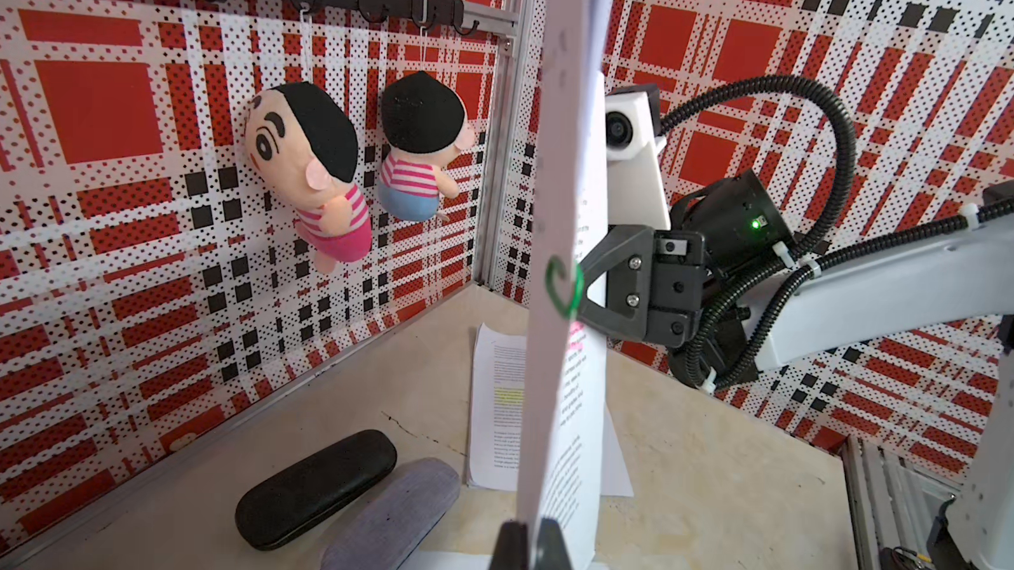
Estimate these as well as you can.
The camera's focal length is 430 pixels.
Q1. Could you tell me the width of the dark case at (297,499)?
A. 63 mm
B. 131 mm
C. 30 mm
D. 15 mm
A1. A

